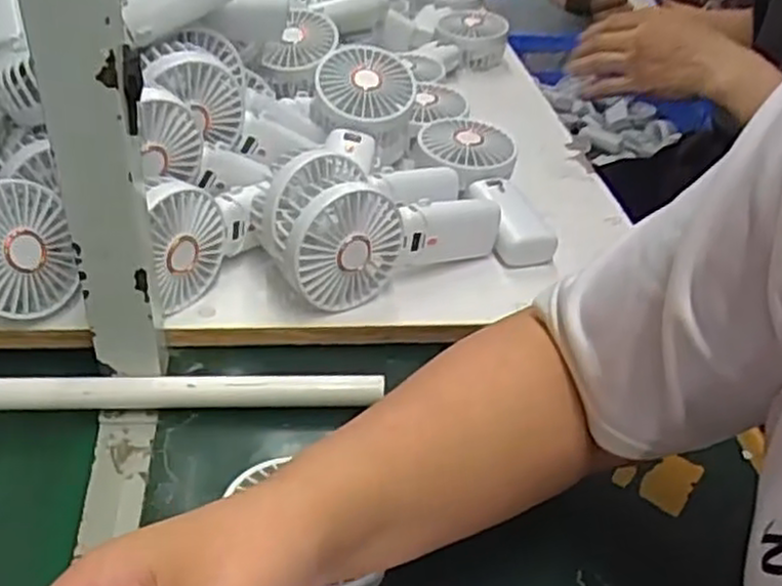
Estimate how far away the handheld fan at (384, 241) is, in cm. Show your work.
Opposite edges: (287, 283), (492, 202)
Actual size ≈ 16.2 cm
Size in pixels = √((492 - 287)² + (283 - 202)²) = 220 px
Focal length ≈ 760 px
Distance = focal length · actual size / size in pixels = 760 · 16.2 / 220 = 56.0 cm
